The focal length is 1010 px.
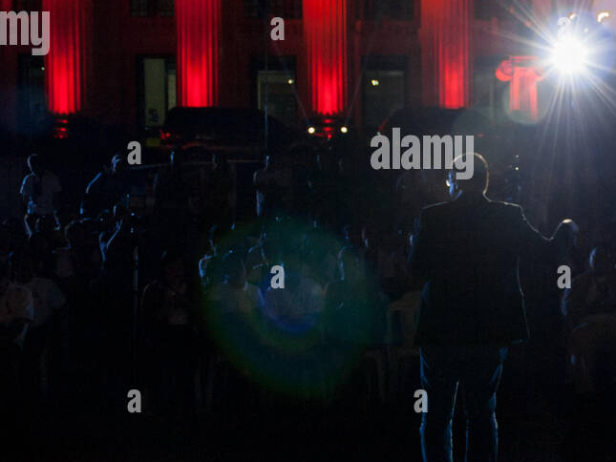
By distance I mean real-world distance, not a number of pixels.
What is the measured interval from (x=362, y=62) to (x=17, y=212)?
12.6 m

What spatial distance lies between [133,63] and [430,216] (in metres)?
23.5

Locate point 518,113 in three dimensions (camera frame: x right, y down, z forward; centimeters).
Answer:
(543, -305, 2572)

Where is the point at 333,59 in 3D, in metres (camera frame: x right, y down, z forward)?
(0.65, -4.29, 25.29)

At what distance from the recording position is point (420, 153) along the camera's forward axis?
729 inches

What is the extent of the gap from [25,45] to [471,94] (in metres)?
11.6

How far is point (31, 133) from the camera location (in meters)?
25.7

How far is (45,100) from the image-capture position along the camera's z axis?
27.4m

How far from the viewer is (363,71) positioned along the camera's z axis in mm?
28080

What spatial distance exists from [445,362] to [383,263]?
4.52 m

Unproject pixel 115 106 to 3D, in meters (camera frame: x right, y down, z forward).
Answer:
(-5.06, -3.31, 27.40)

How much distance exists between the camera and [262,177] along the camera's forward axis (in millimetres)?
13859

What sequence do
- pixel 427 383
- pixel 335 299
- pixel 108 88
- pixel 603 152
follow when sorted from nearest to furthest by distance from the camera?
1. pixel 427 383
2. pixel 335 299
3. pixel 603 152
4. pixel 108 88

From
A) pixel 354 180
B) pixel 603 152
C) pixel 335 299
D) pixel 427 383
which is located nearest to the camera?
pixel 427 383

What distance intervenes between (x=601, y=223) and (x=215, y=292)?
4.99m

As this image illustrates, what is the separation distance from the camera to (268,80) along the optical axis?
27.1 metres

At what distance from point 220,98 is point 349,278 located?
17.7 meters

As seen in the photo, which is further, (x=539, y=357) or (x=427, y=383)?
(x=539, y=357)

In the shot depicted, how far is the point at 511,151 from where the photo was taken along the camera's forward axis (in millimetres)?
17333

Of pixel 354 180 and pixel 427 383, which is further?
pixel 354 180

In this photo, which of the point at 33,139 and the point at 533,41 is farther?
the point at 533,41

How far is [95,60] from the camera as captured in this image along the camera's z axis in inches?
1018

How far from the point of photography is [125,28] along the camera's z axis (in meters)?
28.0
